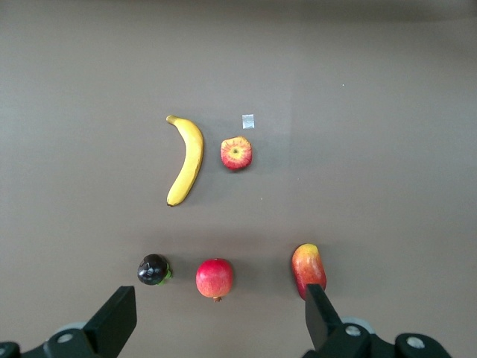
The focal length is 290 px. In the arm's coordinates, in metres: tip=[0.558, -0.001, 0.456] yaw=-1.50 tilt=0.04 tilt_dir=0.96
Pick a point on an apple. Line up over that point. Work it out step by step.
Apple: pixel (236, 154)
Going straight down, the gripper lands at: (243, 197)
Gap right in the image: about -0.010 m
Gap up in the image: about 0.092 m
Image right, in the arm's axes = (cos(yaw), sin(yaw)) = (cos(-1.50), sin(-1.50)) = (0.071, -0.997)
Image up, in the arm's axes = (-sin(yaw), cos(yaw)) = (0.997, 0.071)
Move = gap right * image right + gap up * image up = -0.010 * (0.071, -0.997) + 0.092 * (0.997, 0.071) = (0.091, 0.017) m
Goal = tip + move = (0.558, -0.001) + (0.091, 0.017) = (0.649, 0.016) m
Distance to move = sqrt(0.091^2 + 0.017^2) = 0.093 m
Already lined up (within 0.02 m)? 0.093 >= 0.02, so no
